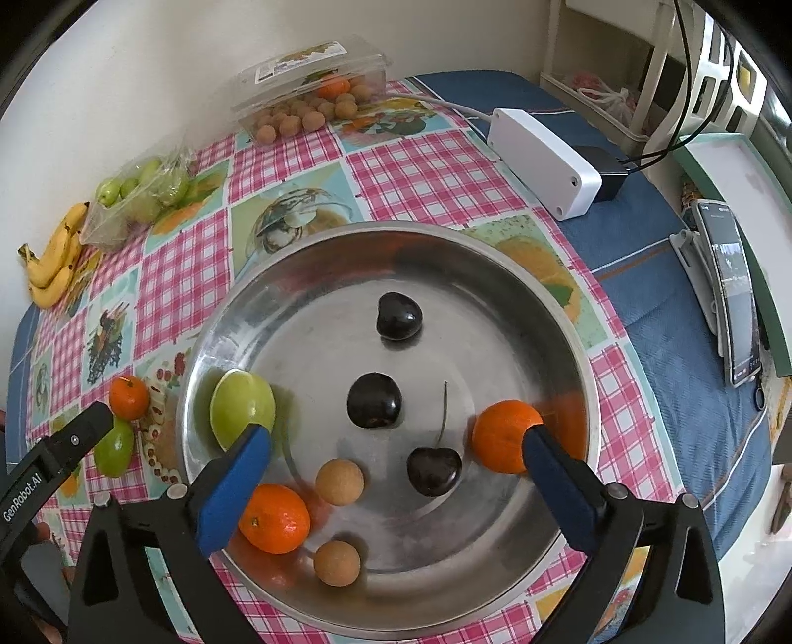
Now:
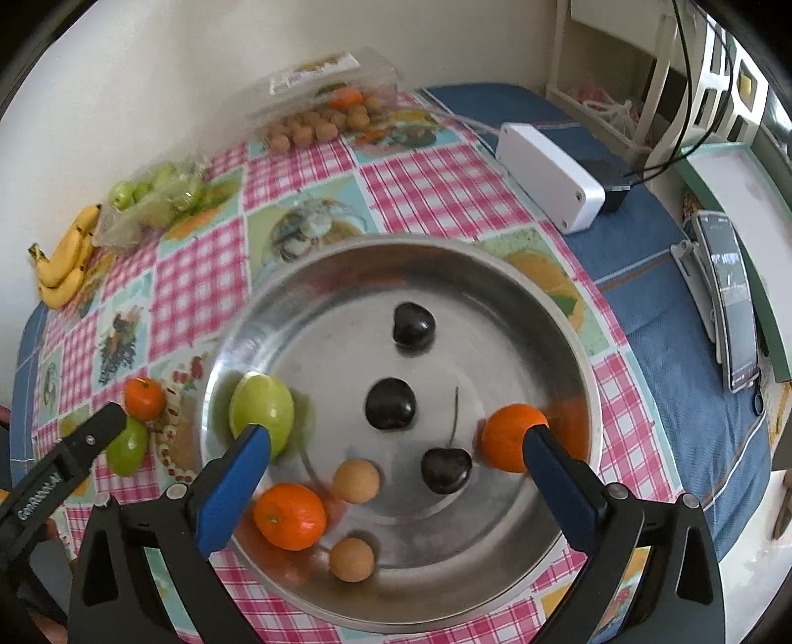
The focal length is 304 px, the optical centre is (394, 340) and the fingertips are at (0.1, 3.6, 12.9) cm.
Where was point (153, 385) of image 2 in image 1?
[137, 384]
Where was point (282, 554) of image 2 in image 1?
[268, 557]
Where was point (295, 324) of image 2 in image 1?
[277, 318]
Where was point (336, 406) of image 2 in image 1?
[320, 404]
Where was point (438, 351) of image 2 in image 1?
[426, 344]
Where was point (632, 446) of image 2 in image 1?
[632, 444]
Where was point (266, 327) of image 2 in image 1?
[247, 321]
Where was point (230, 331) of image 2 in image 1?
[210, 326]
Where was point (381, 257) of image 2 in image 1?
[366, 246]
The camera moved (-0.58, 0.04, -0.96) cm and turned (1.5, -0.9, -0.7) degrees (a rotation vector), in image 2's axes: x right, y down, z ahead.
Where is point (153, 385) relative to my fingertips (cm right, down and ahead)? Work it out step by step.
Same point in image 1: (137, 384)
Lens distortion: too large to triangulate
Estimated depth ≈ 18.1 cm
Right of the camera ≈ -18.9 cm
Down from the camera ≈ 3.6 cm
Offset = (right, down, depth) - fingertips = (-18.9, 3.6, 18.1) - (0.1, 3.6, 12.9) = (-19.0, 0.0, 5.2) cm
Is that point where the fingertips would close? no
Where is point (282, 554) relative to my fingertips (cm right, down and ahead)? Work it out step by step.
Same point in image 1: (268, 557)
Lens distortion: too large to triangulate
Estimated depth ≈ 13.5 cm
Right of the camera ≈ -6.5 cm
Down from the camera ≈ 12.4 cm
Offset = (right, down, depth) - fingertips = (-6.5, 12.4, 13.5) - (0.1, 3.6, 12.9) = (-6.6, 8.8, 0.6) cm
Is that point where the fingertips would close? no
